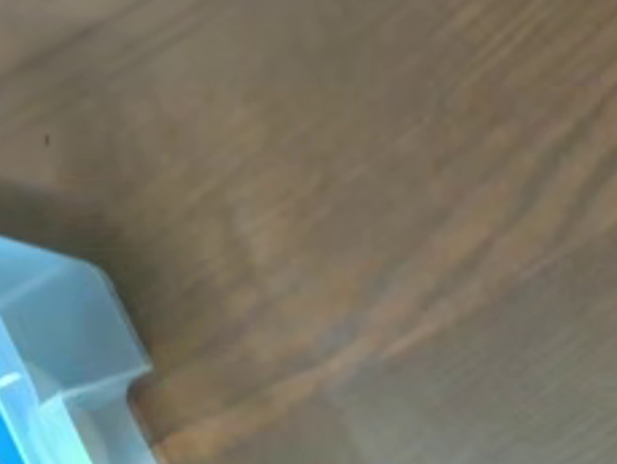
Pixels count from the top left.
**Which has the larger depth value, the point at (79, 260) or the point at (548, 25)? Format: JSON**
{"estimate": "point at (79, 260)"}

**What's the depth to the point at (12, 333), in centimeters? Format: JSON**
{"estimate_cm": 33.5}

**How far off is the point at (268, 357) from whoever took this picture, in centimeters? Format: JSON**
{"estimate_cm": 42.9}

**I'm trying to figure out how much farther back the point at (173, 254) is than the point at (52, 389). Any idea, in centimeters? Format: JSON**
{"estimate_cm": 10.4}

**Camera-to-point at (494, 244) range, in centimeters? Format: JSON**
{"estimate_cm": 39.9}

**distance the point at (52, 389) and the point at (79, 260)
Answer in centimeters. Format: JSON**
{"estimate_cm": 13.1}

